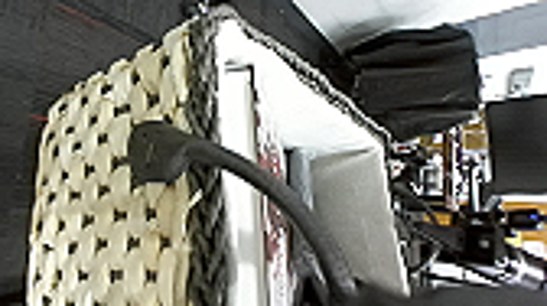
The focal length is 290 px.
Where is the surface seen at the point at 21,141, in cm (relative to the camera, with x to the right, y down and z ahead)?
(-21.7, -1.7, 25.2)

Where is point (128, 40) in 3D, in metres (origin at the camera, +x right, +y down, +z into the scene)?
(-0.165, -0.141, 0.340)

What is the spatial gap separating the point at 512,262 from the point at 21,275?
0.552 meters

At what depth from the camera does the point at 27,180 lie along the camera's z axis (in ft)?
0.836

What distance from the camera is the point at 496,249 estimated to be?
374mm

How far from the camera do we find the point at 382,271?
1.305ft

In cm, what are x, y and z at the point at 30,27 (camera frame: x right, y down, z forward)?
(-21.7, -12.2, 26.3)

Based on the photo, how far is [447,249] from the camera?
0.402 metres

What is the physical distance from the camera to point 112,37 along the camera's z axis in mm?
324

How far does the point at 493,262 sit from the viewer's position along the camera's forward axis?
375mm

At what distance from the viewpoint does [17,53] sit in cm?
25.4

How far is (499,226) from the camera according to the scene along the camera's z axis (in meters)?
0.393

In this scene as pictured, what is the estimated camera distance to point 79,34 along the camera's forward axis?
0.973ft
